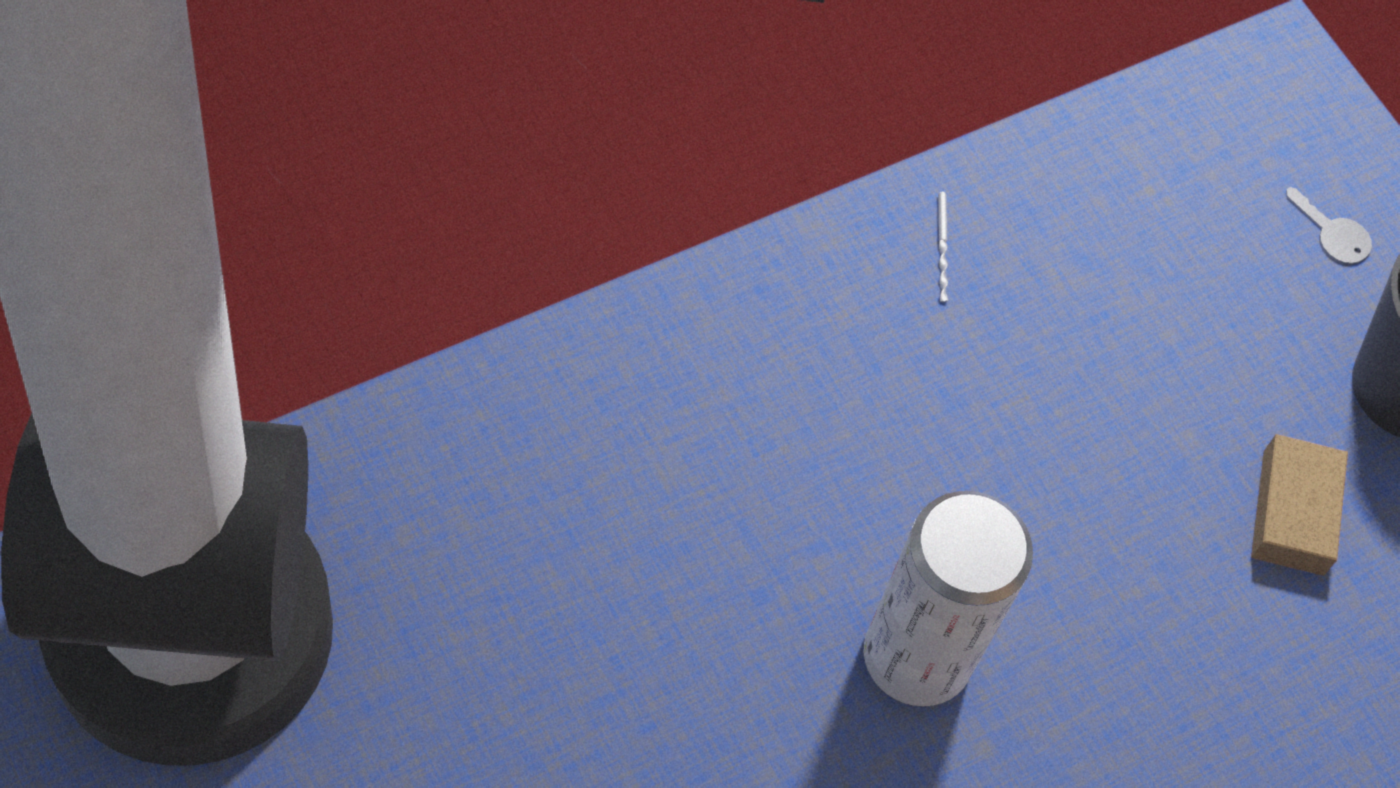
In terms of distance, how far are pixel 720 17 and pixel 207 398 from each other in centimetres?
138.2

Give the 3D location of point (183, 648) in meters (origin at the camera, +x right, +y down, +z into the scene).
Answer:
(-0.212, 0.105, 0.911)

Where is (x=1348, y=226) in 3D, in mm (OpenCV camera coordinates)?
(349, -90, 1194)

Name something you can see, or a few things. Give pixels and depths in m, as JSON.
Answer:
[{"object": "key", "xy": [1335, 233], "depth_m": 1.191}, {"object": "can", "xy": [947, 597], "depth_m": 0.931}]

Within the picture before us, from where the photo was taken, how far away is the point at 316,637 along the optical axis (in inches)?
39.29

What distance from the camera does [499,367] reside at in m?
1.109

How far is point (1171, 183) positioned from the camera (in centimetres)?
120.0

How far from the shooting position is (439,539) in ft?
3.487

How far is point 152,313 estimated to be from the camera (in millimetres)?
745

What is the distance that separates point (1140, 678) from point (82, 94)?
61.4 cm

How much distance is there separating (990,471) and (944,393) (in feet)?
0.157

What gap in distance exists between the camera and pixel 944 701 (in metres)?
1.042

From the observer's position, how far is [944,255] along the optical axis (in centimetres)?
116.1

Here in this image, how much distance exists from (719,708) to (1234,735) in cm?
24.6

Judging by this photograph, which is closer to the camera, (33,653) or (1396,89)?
(33,653)

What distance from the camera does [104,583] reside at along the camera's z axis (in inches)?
34.70

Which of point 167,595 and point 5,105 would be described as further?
point 167,595

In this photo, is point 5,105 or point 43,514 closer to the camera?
point 5,105
